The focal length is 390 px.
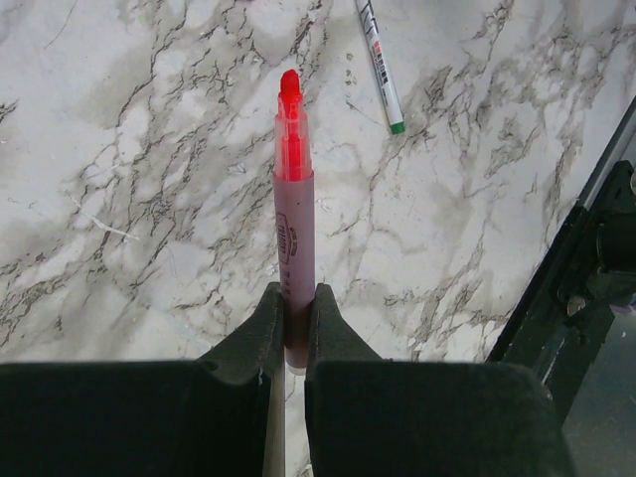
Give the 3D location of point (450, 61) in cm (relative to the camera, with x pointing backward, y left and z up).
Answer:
(-32.9, -11.0, 15.5)

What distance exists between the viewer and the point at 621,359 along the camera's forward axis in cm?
45.8

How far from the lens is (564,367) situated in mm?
407

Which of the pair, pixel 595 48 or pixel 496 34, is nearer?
pixel 496 34

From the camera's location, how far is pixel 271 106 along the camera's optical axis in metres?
0.257

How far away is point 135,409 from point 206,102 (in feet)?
0.770

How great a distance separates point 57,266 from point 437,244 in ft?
0.876

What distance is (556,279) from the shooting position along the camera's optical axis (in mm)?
399

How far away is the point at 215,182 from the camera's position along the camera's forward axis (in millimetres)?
241

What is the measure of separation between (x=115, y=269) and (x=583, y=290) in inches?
17.35

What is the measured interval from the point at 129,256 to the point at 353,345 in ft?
0.575

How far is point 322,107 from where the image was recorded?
274mm

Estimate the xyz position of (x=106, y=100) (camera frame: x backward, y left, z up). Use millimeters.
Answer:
(-213, 119, 79)

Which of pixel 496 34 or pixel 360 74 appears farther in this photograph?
pixel 496 34

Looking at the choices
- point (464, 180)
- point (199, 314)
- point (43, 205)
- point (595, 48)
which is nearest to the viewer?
point (43, 205)

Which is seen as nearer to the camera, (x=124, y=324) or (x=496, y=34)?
(x=124, y=324)

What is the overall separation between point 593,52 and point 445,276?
0.324m

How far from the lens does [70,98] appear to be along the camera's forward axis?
205 millimetres

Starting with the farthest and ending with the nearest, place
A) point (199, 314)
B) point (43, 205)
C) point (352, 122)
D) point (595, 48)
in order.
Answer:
point (595, 48) → point (352, 122) → point (199, 314) → point (43, 205)

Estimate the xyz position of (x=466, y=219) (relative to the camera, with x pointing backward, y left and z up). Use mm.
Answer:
(-341, -127, 21)

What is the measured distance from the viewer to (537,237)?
386 millimetres

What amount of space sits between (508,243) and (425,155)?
126 mm

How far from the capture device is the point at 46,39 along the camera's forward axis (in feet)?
0.657
